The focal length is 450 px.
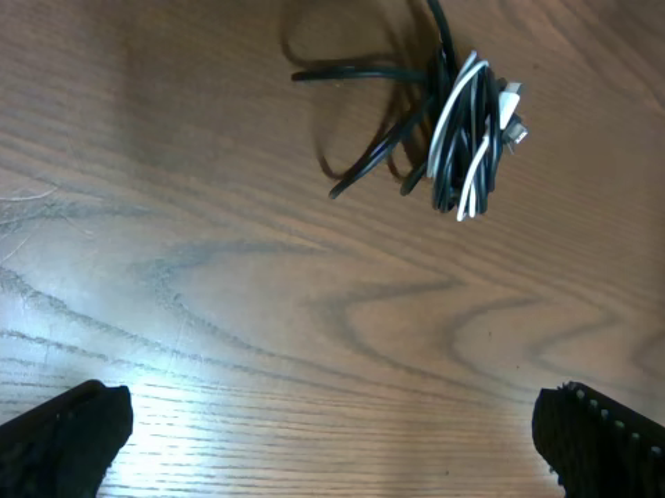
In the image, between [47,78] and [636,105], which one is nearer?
[47,78]

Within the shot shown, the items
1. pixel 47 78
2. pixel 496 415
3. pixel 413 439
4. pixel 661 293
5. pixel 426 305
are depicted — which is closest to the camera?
pixel 47 78

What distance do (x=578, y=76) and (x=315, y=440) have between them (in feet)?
1.083

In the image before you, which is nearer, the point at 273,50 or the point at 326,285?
the point at 273,50

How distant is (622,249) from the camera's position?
15.52 inches

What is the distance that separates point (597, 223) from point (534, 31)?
0.167m

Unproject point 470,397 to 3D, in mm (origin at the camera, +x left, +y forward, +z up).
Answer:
(-111, 360, -120)

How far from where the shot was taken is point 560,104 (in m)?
0.334

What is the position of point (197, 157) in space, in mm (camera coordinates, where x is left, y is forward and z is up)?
(74, 246, 50)

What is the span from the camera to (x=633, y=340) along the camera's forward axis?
427 millimetres

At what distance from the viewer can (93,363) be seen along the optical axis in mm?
248

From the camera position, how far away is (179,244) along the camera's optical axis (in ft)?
0.826

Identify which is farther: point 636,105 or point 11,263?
point 636,105

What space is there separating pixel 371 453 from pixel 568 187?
257 mm

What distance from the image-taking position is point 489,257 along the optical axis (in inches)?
13.33

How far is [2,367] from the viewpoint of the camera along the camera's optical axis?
231 mm

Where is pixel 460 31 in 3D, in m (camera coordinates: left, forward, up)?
(-0.083, 0.290, 0.142)

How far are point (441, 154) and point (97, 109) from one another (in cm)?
19.6

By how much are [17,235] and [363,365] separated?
0.219 metres

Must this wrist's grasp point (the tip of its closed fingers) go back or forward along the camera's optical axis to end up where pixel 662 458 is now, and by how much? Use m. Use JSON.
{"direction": "back", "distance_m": 0.029}

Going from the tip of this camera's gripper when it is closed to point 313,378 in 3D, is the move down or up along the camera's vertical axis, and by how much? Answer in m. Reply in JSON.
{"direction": "down", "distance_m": 0.053}

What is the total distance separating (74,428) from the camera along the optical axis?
0.272ft

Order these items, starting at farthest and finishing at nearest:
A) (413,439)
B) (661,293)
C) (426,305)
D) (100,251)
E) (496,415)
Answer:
1. (661,293)
2. (496,415)
3. (413,439)
4. (426,305)
5. (100,251)

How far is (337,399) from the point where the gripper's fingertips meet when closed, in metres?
0.229

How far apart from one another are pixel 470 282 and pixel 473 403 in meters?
0.104

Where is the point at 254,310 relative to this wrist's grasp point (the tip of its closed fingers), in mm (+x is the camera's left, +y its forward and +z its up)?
(48, 181, -4)

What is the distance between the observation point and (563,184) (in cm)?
35.1
